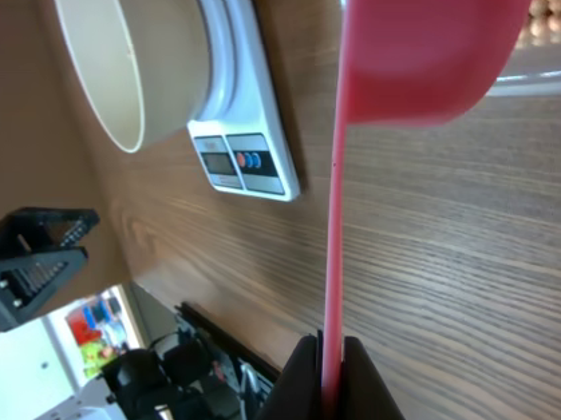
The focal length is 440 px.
1. Of the spot at pixel (228, 31) and the spot at pixel (106, 113), which one is farther from the camera?
spot at pixel (106, 113)
2. From the camera's point of view, is the spot at pixel (322, 237) more than 20 inches away?
No
3. For this image, determine the depth of the spot at pixel (292, 149). I need it in inches. No need to be exact. Just the number.
14
4. What's the depth of the spot at pixel (311, 82) in this frame in inches? No need to be exact. Just the number.
12
